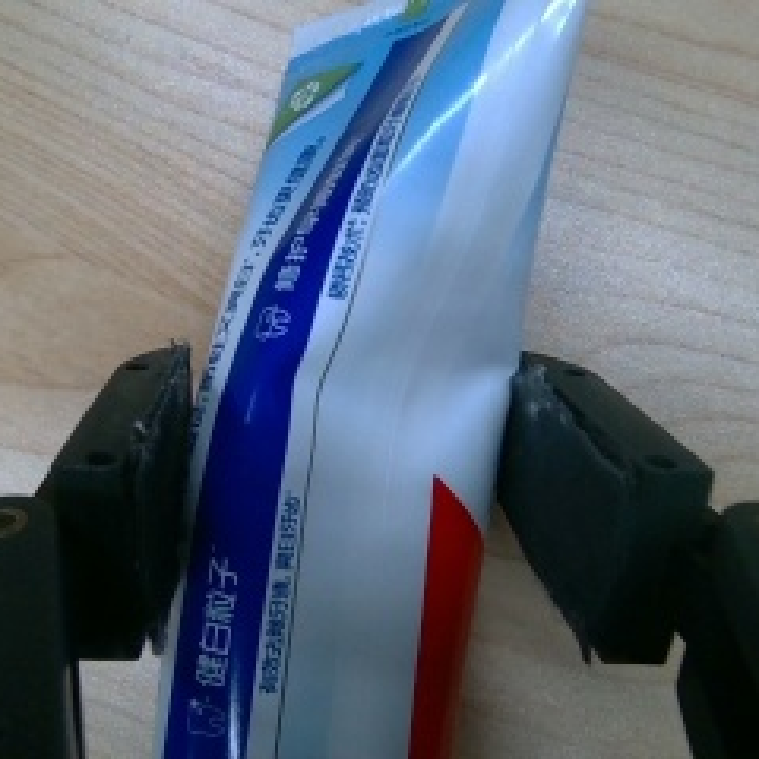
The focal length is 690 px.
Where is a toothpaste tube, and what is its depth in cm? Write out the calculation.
Location: (362, 358)
Opposite edges: (210, 349), (509, 403)
Span in pixels = √((509 − 210)² + (403 − 349)²) = 304 px
True span ≈ 3.8 cm
Depth = focal length × true span ÷ span in pixels = 690 × 3.8 ÷ 304 = 8.6 cm
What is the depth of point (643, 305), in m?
0.115
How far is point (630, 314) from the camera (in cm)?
11.5
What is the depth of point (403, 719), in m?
0.089
